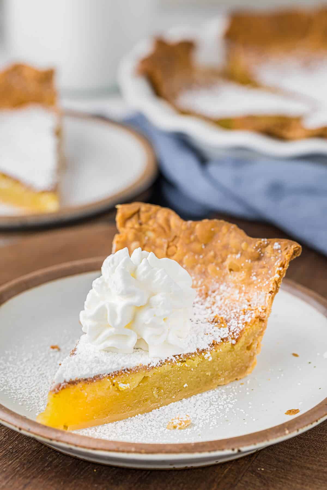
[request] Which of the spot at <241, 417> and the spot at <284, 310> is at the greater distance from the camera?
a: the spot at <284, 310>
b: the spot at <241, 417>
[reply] a
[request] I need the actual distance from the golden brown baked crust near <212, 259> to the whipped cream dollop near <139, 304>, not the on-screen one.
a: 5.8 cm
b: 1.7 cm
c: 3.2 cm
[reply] a
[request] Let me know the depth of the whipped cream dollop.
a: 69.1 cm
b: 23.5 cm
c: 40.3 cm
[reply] c
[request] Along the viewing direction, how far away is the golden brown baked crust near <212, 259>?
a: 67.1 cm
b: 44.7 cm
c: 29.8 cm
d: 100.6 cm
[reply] b
